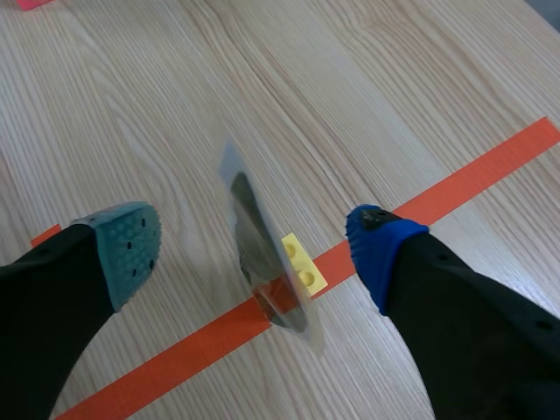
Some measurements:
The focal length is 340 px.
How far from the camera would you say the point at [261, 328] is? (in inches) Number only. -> 7.8
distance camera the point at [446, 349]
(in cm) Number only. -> 8.3
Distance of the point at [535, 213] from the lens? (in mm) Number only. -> 219
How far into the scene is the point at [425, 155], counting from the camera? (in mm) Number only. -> 232
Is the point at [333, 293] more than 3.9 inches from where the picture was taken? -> yes
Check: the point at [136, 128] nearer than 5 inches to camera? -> no
